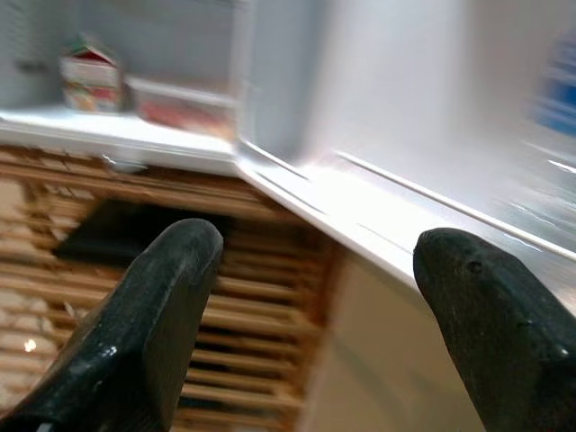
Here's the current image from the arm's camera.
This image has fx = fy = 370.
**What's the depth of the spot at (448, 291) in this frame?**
3.3 inches.

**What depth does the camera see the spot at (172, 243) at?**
3.1 inches.

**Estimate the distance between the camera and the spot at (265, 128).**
13.4 inches.

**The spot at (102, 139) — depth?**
19.1 inches.

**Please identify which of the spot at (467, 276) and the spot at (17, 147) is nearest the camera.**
The spot at (467, 276).

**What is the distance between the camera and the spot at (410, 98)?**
11.0 inches.

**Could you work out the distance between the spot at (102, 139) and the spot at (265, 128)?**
10.7 inches.

